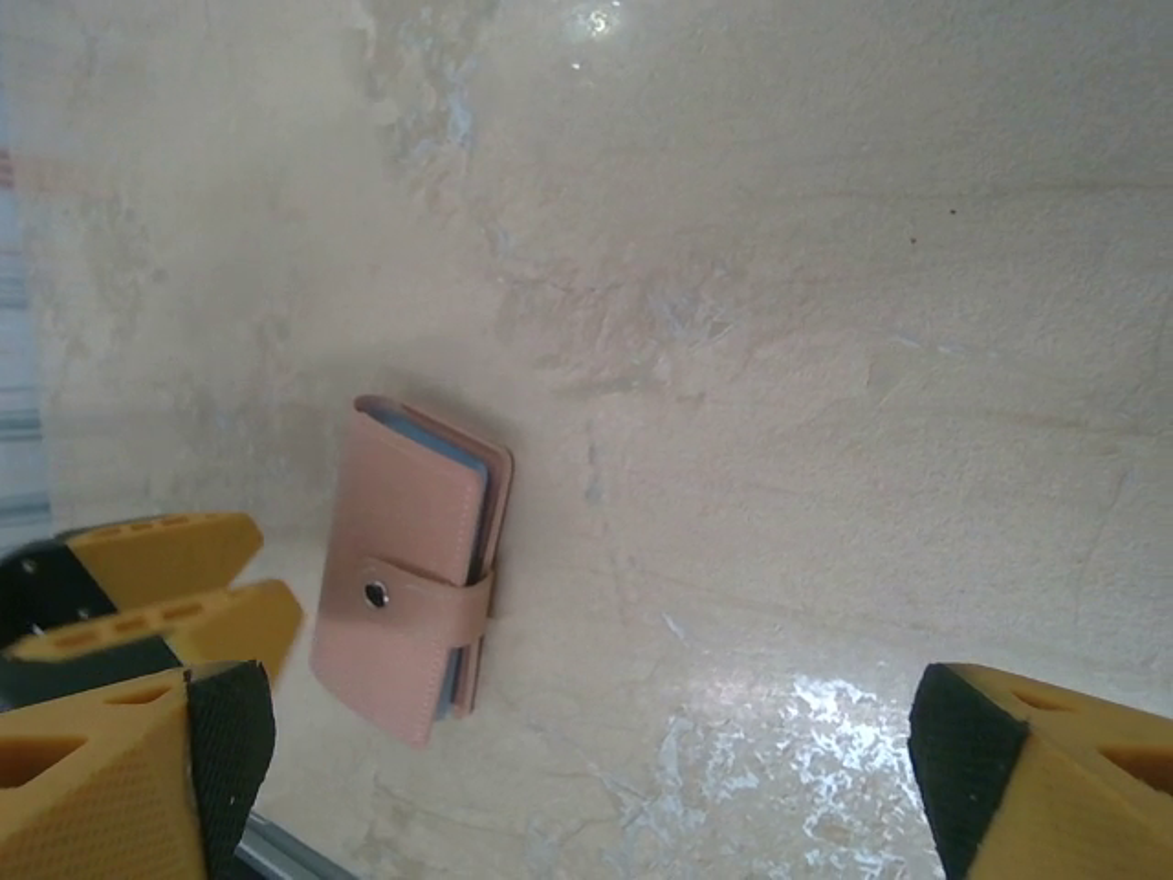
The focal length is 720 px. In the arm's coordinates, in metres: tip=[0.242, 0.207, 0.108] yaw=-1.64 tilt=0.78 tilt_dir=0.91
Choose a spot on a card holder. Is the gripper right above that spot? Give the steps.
Card holder: at (416, 517)
Going straight down, the gripper lands at: (855, 559)
Offset right in the image ≈ -0.134 m
Offset up in the image ≈ -0.001 m
Image right, in the arm's axes = (cos(yaw), sin(yaw)) = (cos(-1.64), sin(-1.64)) = (-0.069, -0.998)
Image up, in the arm's axes = (-sin(yaw), cos(yaw)) = (0.998, -0.069)
Move = offset right × image right + offset up × image up = -0.134 × (-0.069, -0.998) + (-0.001) × (0.998, -0.069) = (0.008, 0.134) m
Goal = tip + move = (0.242, 0.207) + (0.008, 0.134) = (0.250, 0.341) m
Distance to move = √(0.008² + 0.134²) = 0.134 m
Lined up (within 0.02 m)? 0.134 ≥ 0.02, so no
